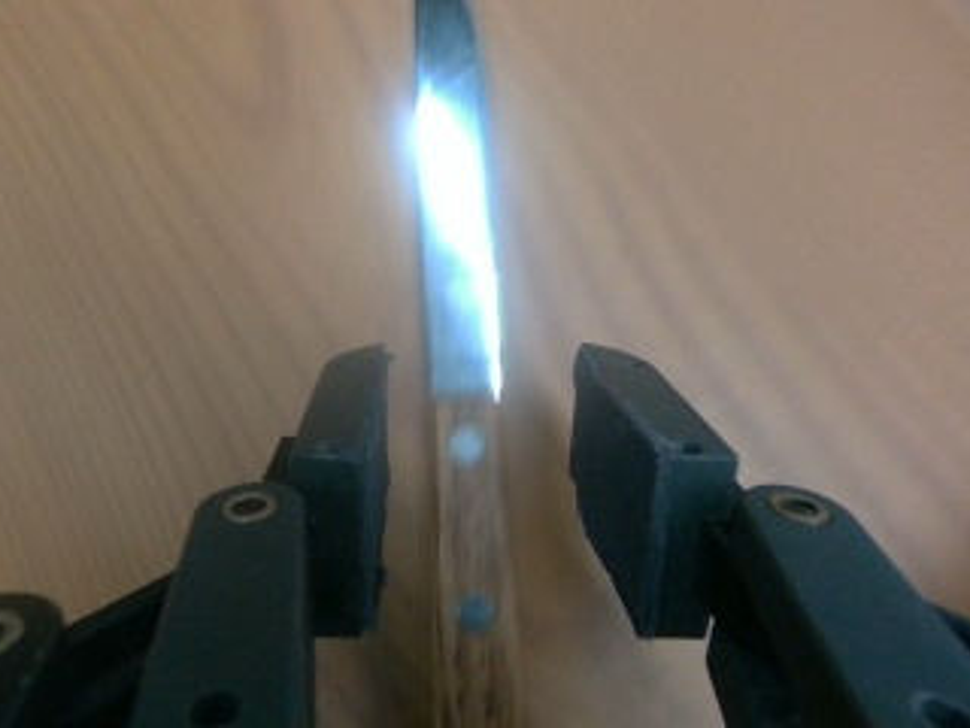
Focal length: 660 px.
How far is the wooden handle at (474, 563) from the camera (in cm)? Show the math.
Physical size ≈ 1.3 cm
Edges: (437, 565), (509, 562)
Size in the image = √((509 − 437)² + (565 − 562)²) = 72 px
Depth = focal length × physical size ÷ size in the image = 660 × 1.3 ÷ 72 = 11.9 cm
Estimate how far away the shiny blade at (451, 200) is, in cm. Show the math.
Physical size ≈ 1.3 cm
Edges: (424, 202), (487, 198)
Size in the image = √((487 − 424)² + (202 − 198)²) = 63 px
Depth = focal length × physical size ÷ size in the image = 660 × 1.3 ÷ 63 = 13.6 cm
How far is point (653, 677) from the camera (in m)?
0.115
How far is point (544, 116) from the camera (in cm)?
13.9
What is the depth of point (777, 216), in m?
0.130
